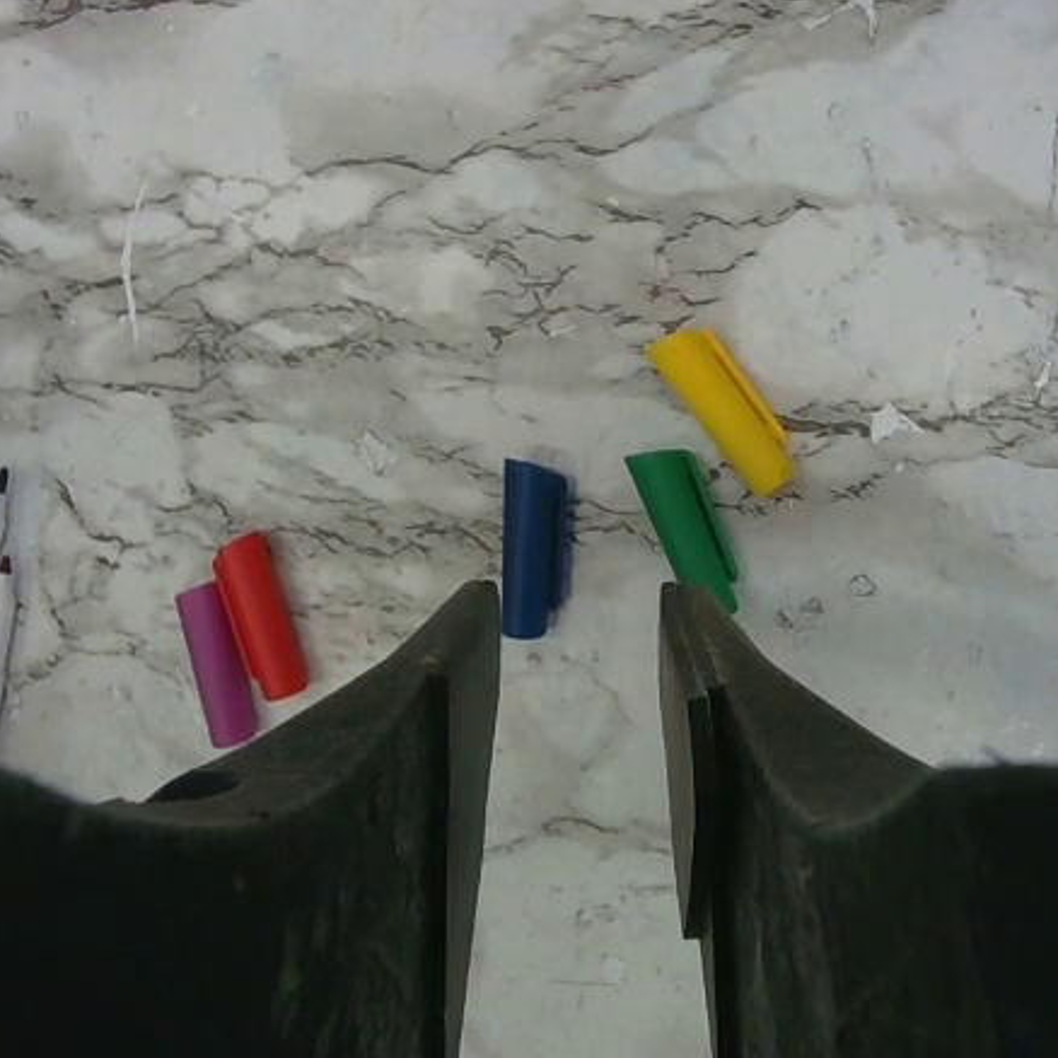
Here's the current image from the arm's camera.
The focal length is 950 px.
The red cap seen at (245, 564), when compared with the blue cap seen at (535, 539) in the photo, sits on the left.
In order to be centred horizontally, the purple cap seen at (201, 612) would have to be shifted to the right.
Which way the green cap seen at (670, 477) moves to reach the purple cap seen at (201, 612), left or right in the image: left.
